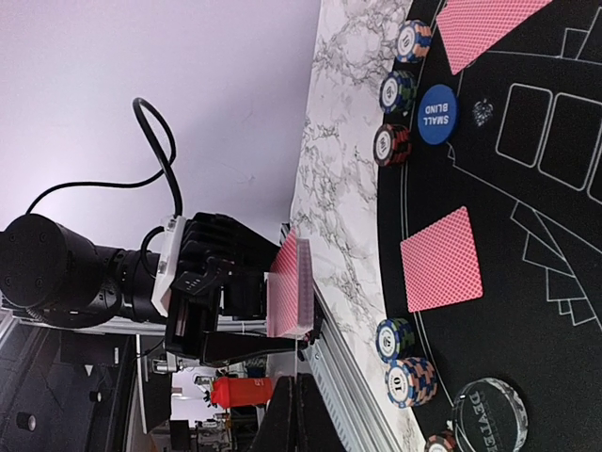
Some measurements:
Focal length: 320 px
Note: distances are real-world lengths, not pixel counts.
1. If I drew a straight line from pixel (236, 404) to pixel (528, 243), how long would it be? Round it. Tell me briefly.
Straight-line distance, pixel (236, 404) to pixel (528, 243): 0.84 m.
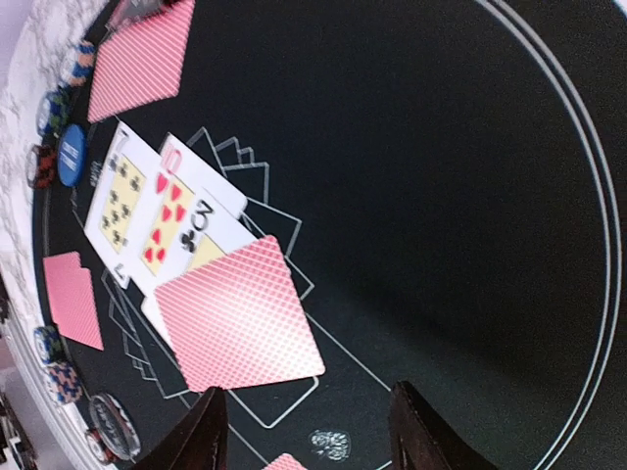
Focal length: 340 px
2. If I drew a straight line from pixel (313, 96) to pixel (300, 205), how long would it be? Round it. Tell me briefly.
Straight-line distance, pixel (313, 96) to pixel (300, 205): 0.04 m.
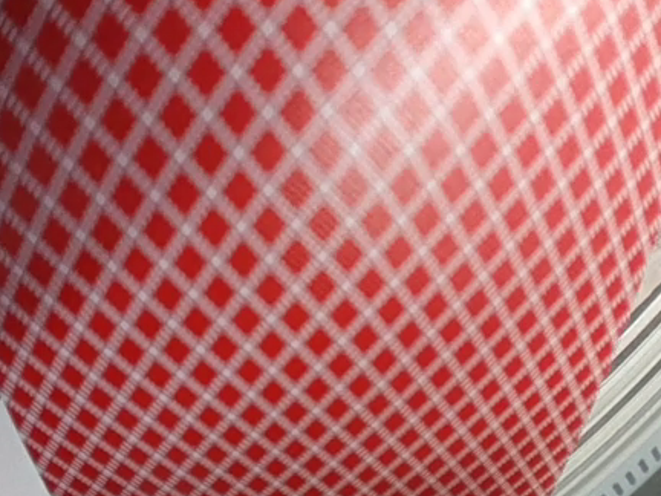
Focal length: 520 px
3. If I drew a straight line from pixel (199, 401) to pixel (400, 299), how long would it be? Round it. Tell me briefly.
Straight-line distance, pixel (199, 401) to pixel (400, 299): 0.02 m.
